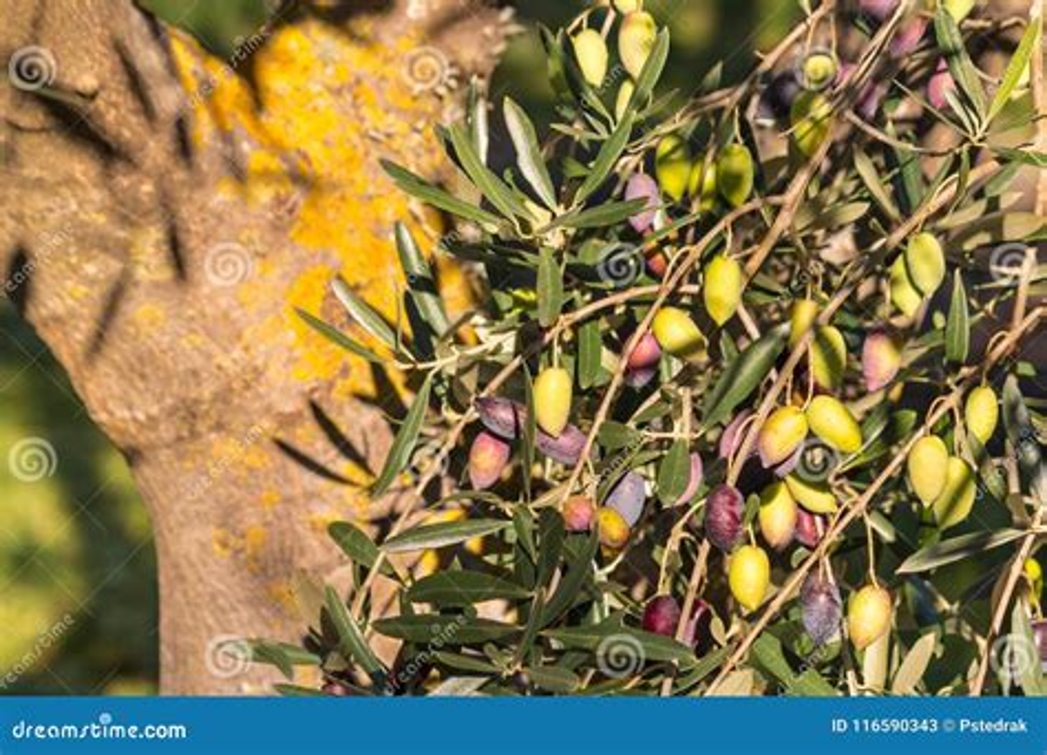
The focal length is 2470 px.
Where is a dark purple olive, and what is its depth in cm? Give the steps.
Position in the image: (820, 608)
Opposite edges: (816, 570), (825, 643)
Apparent span = sqrt((825 - 816)^2 + (643 - 570)^2) = 74 px
Real span: about 2.2 cm
Depth = focal length * real span / apparent span = 2470 * 2.2 / 74 = 73.4 cm
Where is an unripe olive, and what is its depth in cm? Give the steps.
Position in the image: (723, 288)
Opposite edges: (721, 323), (725, 254)
Apparent span = sqrt((725 - 721)^2 + (323 - 254)^2) = 69 px
Real span: about 2.1 cm
Depth = focal length * real span / apparent span = 2470 * 2.1 / 69 = 75.2 cm
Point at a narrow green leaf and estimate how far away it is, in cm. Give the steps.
Position in the image: (442, 535)
Opposite edges: (383, 546), (509, 522)
Apparent span = sqrt((509 - 383)^2 + (546 - 522)^2) = 128 px
Real span: about 4.0 cm
Depth = focal length * real span / apparent span = 2470 * 4.0 / 128 = 77.2 cm
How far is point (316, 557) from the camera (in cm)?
87.3
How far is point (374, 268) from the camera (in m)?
0.87
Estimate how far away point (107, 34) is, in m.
0.85
